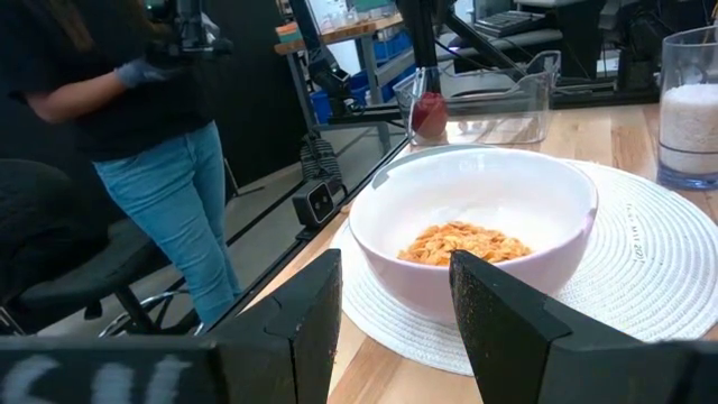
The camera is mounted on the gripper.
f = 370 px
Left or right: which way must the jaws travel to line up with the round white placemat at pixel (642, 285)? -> Right.
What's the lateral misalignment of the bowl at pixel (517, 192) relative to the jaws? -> Right: 0.127 m.
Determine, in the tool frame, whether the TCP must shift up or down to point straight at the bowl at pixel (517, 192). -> Down.
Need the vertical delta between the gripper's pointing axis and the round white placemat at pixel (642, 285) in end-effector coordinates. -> Down: 0.104 m.
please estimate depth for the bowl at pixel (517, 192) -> 0.333 m.
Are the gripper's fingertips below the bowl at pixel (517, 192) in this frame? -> Yes.
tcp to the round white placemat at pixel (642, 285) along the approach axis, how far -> 0.150 m.
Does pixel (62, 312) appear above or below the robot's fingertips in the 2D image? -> Below.
